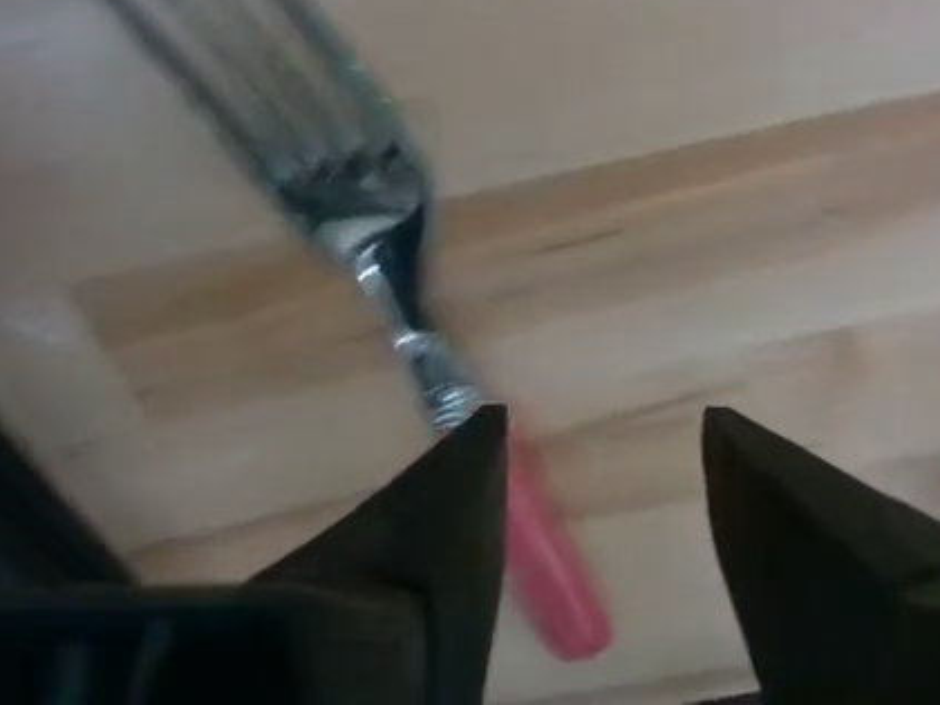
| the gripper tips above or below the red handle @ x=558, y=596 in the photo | above |
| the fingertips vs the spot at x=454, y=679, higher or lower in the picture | higher |
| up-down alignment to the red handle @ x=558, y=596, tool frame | 7.4 cm down |
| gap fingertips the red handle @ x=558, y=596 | 8.8 cm |
